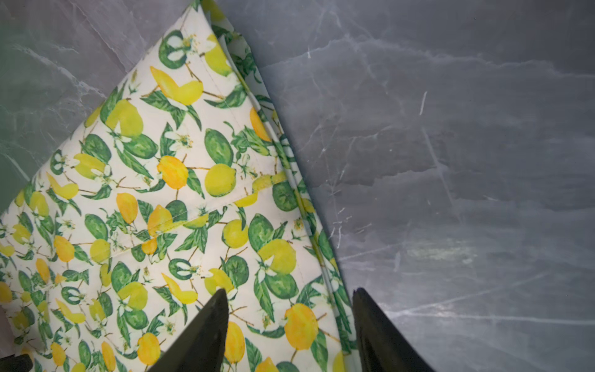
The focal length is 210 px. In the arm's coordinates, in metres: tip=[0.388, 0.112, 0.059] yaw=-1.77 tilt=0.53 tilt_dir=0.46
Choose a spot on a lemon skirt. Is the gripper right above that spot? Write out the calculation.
Lemon skirt: pixel (166, 210)
Spot straight below the gripper: (307, 265)
Error right in the image ~ -0.103 m
Error up in the image ~ 0.027 m
Image right, in the arm's axes = (cos(yaw), sin(yaw)) = (cos(-1.77), sin(-1.77)) = (-0.198, -0.980)
Image up, in the arm's axes = (-sin(yaw), cos(yaw)) = (0.980, -0.198)
Move = error right * image right + error up * image up = -0.103 * (-0.198, -0.980) + 0.027 * (0.980, -0.198) = (0.047, 0.096) m
Goal = tip + move = (0.388, 0.112) + (0.047, 0.096) = (0.435, 0.208) m
Length of the move = sqrt(0.047**2 + 0.096**2) = 0.107 m
Lined up (within 0.02 m)? 0.107 >= 0.02, so no
